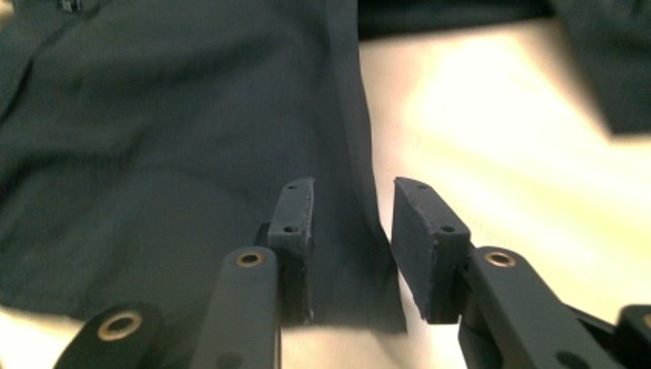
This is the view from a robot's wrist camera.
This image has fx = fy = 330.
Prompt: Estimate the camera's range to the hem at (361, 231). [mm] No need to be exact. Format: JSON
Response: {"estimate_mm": 136}

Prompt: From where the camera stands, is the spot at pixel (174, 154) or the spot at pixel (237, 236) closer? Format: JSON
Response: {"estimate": "spot at pixel (237, 236)"}

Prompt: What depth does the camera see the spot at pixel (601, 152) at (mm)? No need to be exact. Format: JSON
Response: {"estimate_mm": 152}

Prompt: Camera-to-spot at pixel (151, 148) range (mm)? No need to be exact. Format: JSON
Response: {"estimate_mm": 185}

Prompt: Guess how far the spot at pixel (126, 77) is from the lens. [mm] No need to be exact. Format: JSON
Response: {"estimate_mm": 202}

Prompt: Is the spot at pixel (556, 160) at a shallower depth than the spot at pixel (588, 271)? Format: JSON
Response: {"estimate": false}

